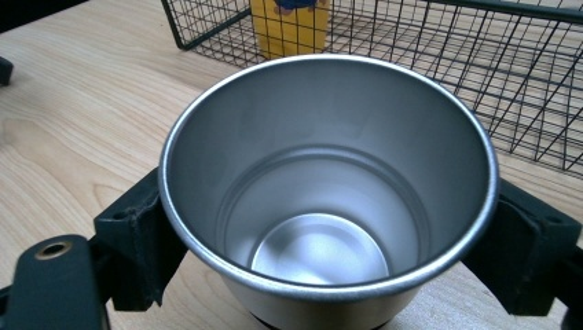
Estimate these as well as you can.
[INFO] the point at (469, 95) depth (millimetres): 210
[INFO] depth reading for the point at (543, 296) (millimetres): 63
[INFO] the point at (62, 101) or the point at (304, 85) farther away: point at (62, 101)
